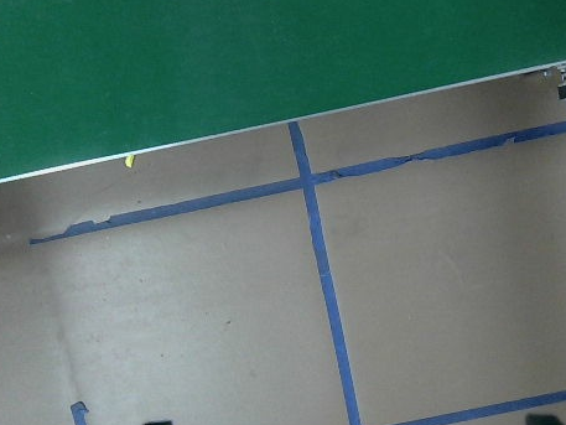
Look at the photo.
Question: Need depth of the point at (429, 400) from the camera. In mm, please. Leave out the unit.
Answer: 519

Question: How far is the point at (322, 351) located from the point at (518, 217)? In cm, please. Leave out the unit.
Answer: 21.2

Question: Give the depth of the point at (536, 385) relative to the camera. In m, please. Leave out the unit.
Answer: 0.514

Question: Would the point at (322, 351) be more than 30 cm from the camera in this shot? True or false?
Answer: true

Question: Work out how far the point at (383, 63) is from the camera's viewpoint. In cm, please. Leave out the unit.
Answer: 41.9

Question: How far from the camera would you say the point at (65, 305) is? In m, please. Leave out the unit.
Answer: 0.521

